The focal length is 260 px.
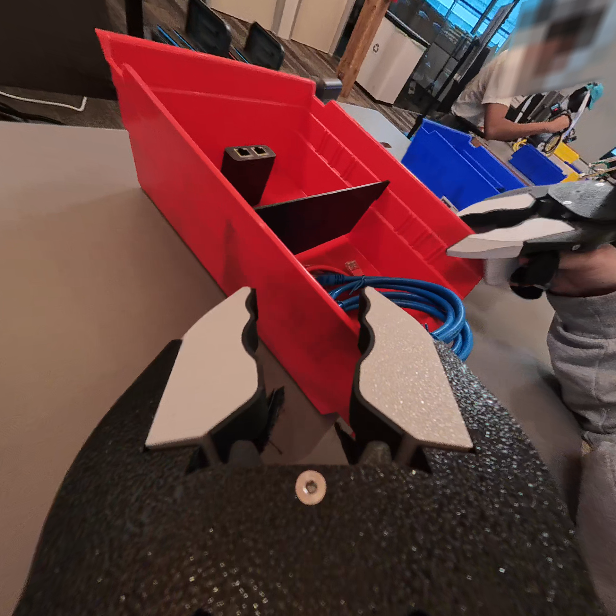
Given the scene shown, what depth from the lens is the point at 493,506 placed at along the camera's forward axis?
0.166 ft

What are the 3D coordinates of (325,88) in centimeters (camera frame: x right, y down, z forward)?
(2.5, -31.2, 36.7)

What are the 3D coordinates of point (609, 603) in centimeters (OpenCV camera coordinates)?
(24.0, 23.5, 20.6)

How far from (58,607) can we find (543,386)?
479mm

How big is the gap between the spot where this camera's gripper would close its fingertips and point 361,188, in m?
0.15

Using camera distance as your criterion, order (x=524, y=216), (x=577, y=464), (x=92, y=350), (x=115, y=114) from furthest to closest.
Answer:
(x=115, y=114), (x=577, y=464), (x=524, y=216), (x=92, y=350)

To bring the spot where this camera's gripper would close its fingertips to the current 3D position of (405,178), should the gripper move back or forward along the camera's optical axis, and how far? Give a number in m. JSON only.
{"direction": "forward", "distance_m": 0.123}

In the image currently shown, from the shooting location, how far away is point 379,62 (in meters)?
3.57

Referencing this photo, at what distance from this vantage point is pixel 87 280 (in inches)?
7.07

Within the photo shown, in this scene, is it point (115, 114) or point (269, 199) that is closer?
point (269, 199)

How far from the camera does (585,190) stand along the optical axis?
23.8 cm

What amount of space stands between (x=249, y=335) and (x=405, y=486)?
71 mm

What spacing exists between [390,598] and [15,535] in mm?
168

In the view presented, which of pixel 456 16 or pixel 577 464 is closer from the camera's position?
pixel 577 464

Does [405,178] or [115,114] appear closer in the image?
[405,178]

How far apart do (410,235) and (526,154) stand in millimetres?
1832

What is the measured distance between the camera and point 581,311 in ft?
0.91

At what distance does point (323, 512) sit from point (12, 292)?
0.721ft

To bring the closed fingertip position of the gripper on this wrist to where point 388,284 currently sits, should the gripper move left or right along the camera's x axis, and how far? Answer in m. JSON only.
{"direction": "right", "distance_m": 0.076}

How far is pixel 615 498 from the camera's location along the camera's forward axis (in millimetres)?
242

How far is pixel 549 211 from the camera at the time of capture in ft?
0.82

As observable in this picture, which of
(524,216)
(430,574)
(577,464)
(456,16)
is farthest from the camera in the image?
(456,16)

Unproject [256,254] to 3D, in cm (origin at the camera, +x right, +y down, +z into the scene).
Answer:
(-3.0, -3.1, 14.8)

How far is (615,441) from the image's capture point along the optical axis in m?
0.30

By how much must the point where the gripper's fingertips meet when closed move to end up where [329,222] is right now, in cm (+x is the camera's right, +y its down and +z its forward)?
(2.1, -7.3, 10.7)

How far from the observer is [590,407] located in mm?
313

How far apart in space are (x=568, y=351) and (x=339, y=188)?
336mm
